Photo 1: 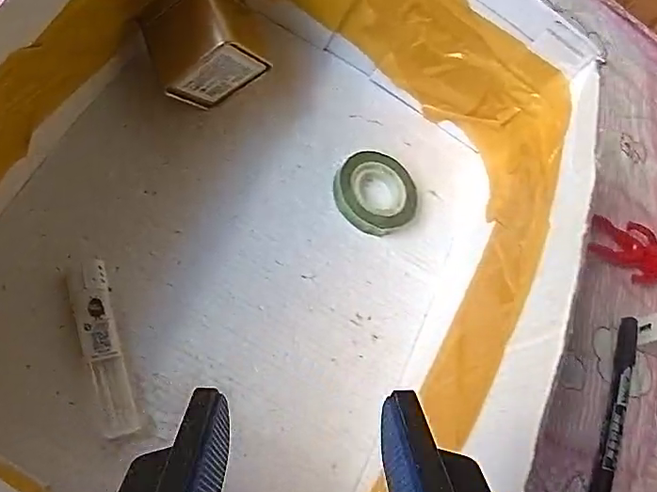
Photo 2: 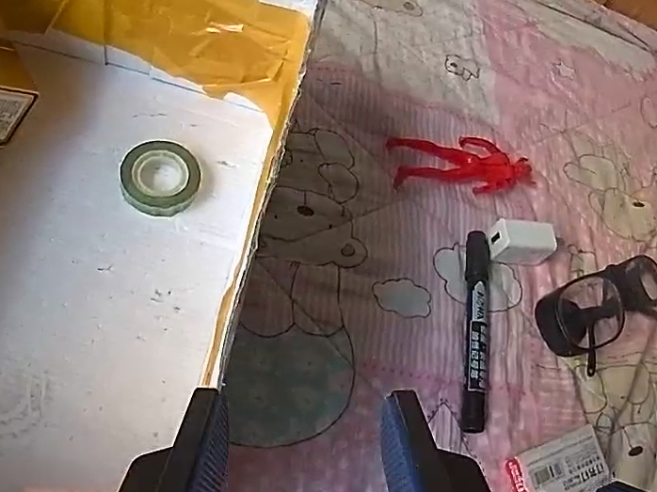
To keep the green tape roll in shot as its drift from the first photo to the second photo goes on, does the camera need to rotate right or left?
left

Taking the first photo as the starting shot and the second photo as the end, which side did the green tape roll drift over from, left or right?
right

